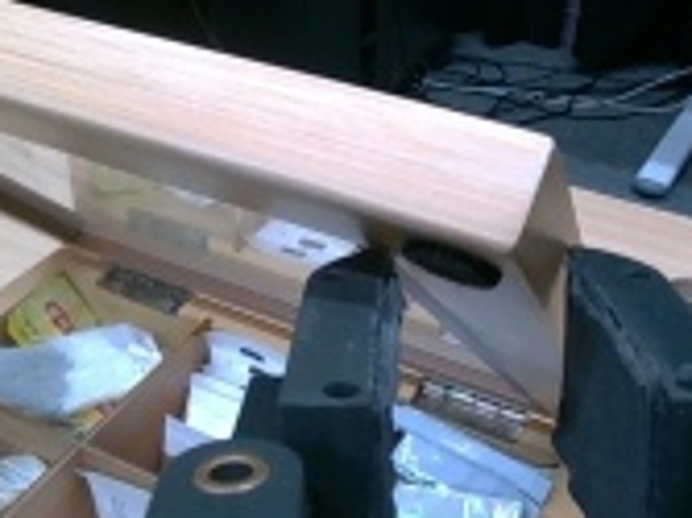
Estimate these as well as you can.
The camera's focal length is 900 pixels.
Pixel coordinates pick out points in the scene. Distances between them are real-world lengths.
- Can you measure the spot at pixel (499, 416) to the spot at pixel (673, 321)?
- 0.22 metres
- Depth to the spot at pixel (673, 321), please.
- 0.08 metres
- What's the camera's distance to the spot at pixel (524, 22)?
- 2.42 metres
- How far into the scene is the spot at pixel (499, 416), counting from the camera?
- 0.29 metres
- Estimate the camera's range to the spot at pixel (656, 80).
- 2.25 metres
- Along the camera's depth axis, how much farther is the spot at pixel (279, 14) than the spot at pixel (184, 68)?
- 1.71 metres
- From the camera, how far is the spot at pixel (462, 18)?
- 2.39 metres
